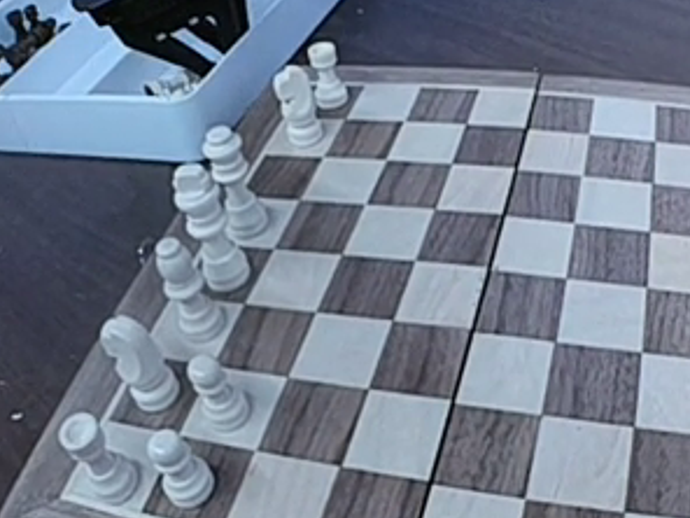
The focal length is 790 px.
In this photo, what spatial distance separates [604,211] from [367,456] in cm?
14.1

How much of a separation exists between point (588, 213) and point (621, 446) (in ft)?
0.358

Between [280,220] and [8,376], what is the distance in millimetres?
141

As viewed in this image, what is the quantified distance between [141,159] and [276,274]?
0.166 m

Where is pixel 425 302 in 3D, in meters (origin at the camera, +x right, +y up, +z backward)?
(0.029, -0.016, -0.284)

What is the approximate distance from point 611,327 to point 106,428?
0.181 metres

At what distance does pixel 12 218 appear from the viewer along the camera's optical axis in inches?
16.54

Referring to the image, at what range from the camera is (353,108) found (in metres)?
0.387

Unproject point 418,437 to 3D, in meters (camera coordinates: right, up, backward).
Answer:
(0.023, -0.056, -0.243)

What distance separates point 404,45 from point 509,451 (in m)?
0.313

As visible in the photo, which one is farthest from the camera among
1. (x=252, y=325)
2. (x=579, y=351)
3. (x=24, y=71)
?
(x=24, y=71)

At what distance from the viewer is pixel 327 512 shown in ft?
0.752

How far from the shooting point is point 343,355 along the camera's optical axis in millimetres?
273

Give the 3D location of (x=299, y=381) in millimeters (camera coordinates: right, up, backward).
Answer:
(-16, -42, -269)

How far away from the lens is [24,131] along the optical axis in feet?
1.492

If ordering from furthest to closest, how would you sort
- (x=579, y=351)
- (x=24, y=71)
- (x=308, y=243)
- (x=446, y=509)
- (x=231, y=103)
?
(x=24, y=71) > (x=231, y=103) > (x=308, y=243) > (x=579, y=351) > (x=446, y=509)

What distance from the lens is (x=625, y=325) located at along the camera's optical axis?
260 mm

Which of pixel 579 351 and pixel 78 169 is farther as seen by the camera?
pixel 78 169

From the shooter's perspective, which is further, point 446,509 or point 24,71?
point 24,71

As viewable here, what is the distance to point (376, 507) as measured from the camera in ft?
0.744

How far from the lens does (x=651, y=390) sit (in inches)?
9.38

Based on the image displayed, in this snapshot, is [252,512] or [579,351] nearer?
[252,512]

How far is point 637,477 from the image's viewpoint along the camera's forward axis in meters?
0.218
